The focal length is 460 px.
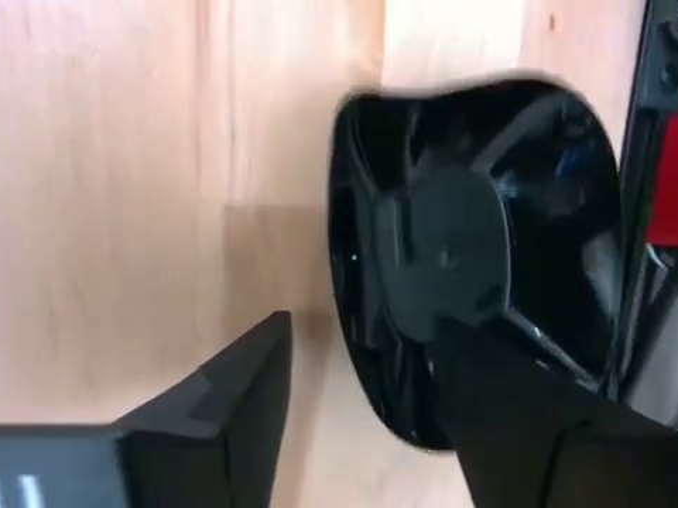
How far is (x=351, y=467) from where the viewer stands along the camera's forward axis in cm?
13.0

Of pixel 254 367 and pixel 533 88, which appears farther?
pixel 533 88

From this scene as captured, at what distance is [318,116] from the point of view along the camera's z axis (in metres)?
0.105

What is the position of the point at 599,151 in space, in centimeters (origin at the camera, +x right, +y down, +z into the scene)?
(5.9, -2.3, 10.5)

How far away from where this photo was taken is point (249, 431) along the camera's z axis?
66mm

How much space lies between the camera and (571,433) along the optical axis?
59mm

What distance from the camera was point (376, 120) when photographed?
89 mm

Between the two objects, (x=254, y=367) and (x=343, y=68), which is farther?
(x=343, y=68)

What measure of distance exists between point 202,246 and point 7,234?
36 millimetres

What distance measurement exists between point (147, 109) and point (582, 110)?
92 mm

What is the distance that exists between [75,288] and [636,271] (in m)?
0.175

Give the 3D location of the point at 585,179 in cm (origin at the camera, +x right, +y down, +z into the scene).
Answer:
(5.7, -1.7, 10.7)

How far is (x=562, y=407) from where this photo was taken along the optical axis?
65 millimetres

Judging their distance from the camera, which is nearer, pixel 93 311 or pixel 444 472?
pixel 93 311

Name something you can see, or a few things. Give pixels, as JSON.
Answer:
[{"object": "glossy black plate", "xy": [475, 275]}]

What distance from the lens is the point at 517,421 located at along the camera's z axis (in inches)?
2.77

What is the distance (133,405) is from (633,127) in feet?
0.556

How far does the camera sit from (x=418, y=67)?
11.4cm
